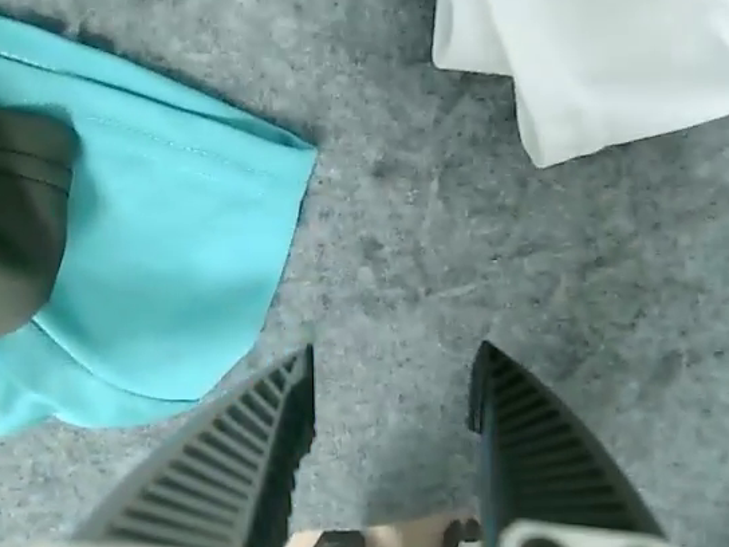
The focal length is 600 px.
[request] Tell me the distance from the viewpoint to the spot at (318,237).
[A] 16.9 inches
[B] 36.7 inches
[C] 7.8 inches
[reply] [C]
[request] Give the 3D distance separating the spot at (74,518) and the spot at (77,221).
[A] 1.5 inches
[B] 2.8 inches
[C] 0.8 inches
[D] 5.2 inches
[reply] [D]
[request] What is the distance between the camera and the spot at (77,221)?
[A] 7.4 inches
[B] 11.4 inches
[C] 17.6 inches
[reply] [A]
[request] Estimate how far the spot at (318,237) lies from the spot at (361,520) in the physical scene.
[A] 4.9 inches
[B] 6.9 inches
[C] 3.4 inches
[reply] [A]
